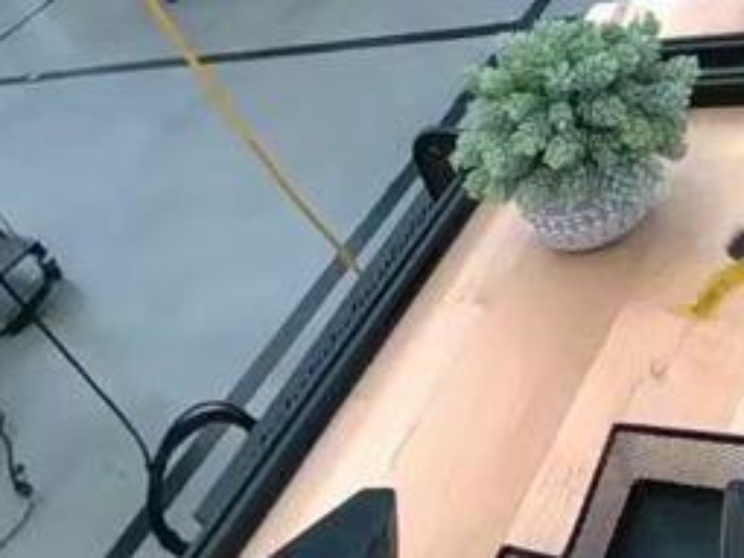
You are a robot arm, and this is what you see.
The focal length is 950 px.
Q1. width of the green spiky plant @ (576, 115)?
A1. Roughly 137 mm

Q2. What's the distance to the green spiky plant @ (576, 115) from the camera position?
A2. Roughly 569 mm

